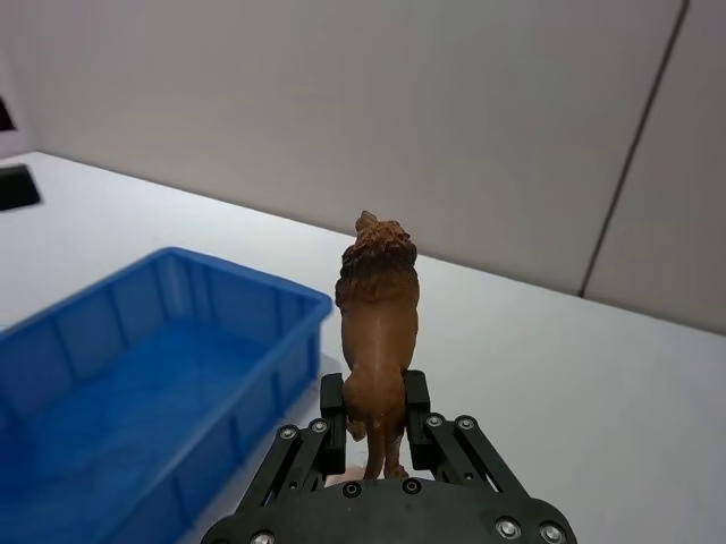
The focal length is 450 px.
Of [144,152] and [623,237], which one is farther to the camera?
[144,152]

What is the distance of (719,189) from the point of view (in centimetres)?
39.9

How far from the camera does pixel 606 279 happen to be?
48.3 centimetres

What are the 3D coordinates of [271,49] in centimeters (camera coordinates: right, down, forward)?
(-10.7, -26.8, 53.2)

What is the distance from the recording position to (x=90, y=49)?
2.151ft

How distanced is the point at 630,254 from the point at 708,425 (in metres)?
0.18

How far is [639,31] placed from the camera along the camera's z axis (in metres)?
0.38

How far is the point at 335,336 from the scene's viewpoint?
1.388 feet

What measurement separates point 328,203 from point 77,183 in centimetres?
41.5

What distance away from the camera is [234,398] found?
0.26m

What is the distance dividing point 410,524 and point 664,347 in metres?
0.43

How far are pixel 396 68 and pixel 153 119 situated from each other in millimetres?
394

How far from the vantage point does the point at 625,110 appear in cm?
40.6

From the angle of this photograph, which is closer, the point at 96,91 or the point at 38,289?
the point at 38,289

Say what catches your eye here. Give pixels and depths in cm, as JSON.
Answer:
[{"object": "lion", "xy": [377, 307], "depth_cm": 16.5}]

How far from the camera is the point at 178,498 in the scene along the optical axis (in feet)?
0.78

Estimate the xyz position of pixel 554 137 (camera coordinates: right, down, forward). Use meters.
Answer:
(0.193, -0.135, 0.444)

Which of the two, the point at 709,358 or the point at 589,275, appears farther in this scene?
the point at 589,275
